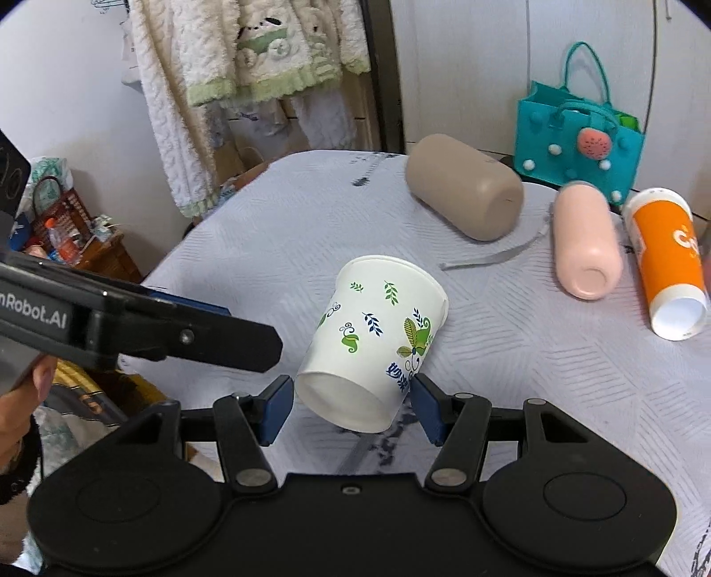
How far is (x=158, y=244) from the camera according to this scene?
1.345 metres

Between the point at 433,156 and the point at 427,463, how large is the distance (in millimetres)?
257

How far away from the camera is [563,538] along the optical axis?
0.109 feet

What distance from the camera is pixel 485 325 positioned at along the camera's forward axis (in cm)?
23.0

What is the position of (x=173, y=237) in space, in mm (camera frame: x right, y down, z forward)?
(-848, -340, 1412)

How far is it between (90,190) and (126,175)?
18.2 centimetres

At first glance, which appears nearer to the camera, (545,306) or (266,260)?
(545,306)

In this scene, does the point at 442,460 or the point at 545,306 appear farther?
the point at 545,306

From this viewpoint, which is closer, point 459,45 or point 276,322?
point 276,322

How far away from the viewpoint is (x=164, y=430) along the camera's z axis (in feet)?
0.228

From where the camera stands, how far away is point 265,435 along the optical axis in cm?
9.9

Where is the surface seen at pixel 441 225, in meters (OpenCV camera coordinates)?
(0.090, -0.082, 0.311)

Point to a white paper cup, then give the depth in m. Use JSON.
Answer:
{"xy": [373, 337], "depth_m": 0.142}

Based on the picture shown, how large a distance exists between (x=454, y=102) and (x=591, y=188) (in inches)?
26.49

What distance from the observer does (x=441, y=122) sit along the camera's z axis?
801 mm

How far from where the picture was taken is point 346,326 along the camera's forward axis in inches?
5.74

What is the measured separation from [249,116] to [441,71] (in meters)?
0.755

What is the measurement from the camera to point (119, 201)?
109.0cm
